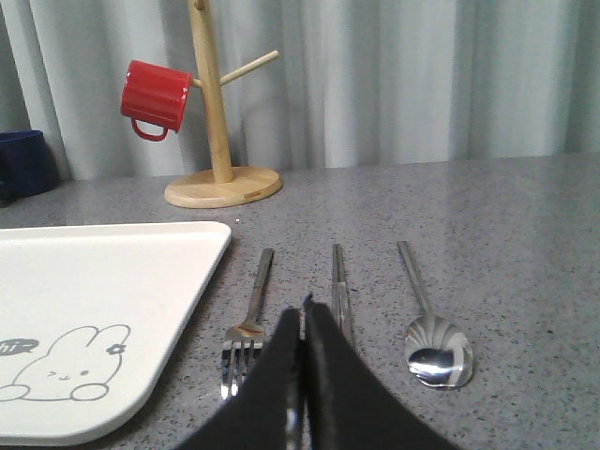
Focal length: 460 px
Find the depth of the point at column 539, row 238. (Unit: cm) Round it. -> ~40 centimeters
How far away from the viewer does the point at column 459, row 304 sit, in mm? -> ~316 millimeters
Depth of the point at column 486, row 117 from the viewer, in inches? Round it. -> ~26 inches
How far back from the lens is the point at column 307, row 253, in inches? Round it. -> ~16 inches
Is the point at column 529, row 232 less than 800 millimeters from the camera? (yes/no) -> yes
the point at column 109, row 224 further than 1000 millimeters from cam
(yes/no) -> no
